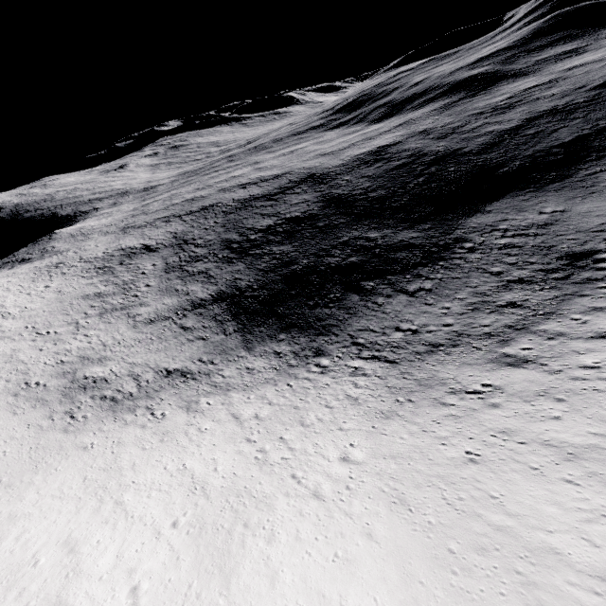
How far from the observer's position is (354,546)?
47.4 feet

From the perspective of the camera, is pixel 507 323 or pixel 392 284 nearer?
pixel 507 323

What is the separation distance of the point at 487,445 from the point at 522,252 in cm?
2328

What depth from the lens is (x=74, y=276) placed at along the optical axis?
58250mm

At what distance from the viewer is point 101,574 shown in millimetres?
15602

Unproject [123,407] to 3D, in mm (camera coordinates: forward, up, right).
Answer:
(31344, -10823, -18561)

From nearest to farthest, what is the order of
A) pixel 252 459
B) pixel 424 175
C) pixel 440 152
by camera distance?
pixel 252 459 → pixel 424 175 → pixel 440 152

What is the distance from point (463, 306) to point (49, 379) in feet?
150

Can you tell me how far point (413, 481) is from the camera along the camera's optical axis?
679 inches

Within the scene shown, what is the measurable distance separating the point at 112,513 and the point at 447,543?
66.1 ft

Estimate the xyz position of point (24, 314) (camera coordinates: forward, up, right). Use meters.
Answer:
(46.41, -1.81, -42.71)

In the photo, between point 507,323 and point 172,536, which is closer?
point 172,536

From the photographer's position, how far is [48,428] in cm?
2903

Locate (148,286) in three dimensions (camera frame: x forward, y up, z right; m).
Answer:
(52.03, 2.85, -26.58)

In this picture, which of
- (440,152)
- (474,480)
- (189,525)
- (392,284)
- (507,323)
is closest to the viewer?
(474,480)

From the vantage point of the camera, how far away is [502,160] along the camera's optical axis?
47250 millimetres

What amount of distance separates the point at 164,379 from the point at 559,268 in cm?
4189

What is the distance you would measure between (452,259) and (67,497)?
4239 cm

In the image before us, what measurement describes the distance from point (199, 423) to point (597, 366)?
1199 inches

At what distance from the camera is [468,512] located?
48.2 ft

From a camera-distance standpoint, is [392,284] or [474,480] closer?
[474,480]

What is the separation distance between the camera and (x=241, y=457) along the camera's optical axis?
2256 cm

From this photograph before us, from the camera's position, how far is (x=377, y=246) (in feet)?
146
